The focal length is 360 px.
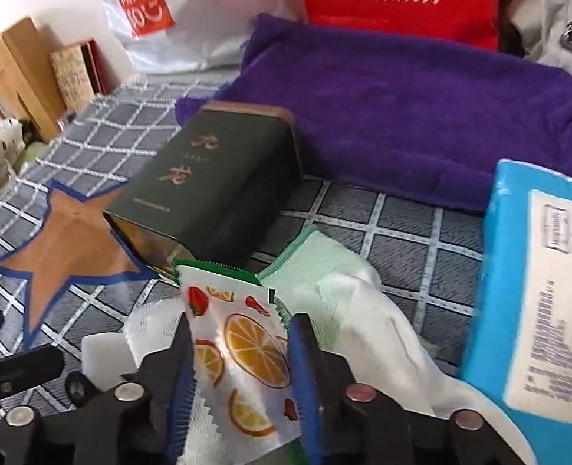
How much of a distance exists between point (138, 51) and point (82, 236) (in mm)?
300

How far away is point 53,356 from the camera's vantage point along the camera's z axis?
0.476 ft

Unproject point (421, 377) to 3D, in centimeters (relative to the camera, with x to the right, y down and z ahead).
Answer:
(4.9, 5.0, 11.4)

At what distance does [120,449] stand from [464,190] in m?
0.23

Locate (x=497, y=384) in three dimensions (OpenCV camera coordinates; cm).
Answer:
(8.3, 5.7, 11.4)

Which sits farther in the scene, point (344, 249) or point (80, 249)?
point (80, 249)

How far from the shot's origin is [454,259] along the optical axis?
0.21 metres

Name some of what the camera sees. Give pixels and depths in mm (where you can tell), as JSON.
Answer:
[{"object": "white glove", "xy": [385, 331], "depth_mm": 128}, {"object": "orange-print sachet", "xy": [238, 349], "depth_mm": 109}, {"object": "purple towel", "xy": [415, 107], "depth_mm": 307}, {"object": "pale green cloth", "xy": [312, 264], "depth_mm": 205}, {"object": "blue tissue pack", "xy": [556, 302]}]

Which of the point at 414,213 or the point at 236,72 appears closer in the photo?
the point at 414,213

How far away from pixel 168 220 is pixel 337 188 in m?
0.13

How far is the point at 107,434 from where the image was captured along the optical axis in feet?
0.19

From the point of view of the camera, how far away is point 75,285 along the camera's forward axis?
0.25m

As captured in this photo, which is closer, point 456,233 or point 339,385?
point 339,385

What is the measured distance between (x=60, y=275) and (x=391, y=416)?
27.7 cm

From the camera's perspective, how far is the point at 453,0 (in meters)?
0.29

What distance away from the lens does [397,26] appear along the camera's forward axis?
0.34 m

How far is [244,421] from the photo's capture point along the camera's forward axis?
9.9 centimetres

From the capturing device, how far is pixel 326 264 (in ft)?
0.66
